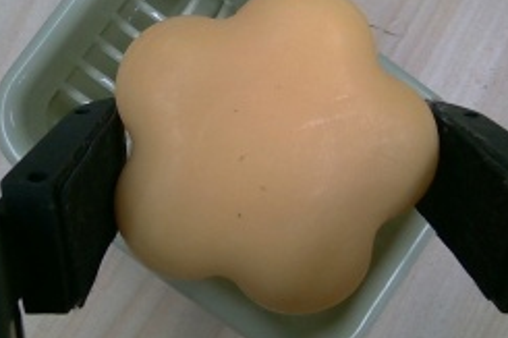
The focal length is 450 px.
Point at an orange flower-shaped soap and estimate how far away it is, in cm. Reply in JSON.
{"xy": [283, 156], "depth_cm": 8.0}
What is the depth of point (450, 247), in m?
0.090
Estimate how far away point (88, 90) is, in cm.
14.3
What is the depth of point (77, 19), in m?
0.130
